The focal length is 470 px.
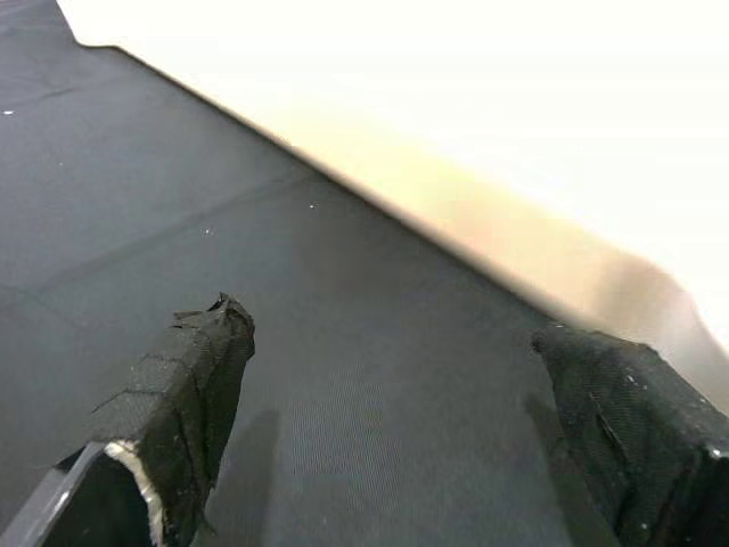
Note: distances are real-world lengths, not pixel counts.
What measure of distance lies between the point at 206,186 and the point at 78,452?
0.193 metres

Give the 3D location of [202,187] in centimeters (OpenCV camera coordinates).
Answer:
(-8.4, -4.2, 23.4)

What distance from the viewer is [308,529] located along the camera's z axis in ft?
0.395

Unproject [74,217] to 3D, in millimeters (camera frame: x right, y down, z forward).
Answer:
(-139, -26, 218)

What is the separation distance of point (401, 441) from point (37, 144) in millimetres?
270

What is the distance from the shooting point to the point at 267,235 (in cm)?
20.7

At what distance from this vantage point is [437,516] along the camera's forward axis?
0.122 meters

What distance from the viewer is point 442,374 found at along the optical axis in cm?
15.5

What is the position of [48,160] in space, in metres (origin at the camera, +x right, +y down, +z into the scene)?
(-0.177, -0.062, 0.255)

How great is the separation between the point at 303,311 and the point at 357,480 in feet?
0.218

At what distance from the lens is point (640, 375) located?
0.233ft

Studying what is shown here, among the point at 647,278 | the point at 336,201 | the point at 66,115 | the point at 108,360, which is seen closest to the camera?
the point at 647,278

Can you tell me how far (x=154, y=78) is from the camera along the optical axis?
13.25 inches

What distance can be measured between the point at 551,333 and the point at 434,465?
2.22 inches

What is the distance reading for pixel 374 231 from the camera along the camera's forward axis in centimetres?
20.7

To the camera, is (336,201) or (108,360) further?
(336,201)

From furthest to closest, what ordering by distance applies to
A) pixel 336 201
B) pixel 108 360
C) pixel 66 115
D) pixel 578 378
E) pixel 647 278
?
1. pixel 66 115
2. pixel 336 201
3. pixel 108 360
4. pixel 647 278
5. pixel 578 378

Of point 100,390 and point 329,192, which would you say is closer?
point 100,390

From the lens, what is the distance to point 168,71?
31.5cm

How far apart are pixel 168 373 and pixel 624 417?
0.070m

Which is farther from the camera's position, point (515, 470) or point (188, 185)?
point (188, 185)

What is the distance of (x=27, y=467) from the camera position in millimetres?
133

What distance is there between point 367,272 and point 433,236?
0.104 ft
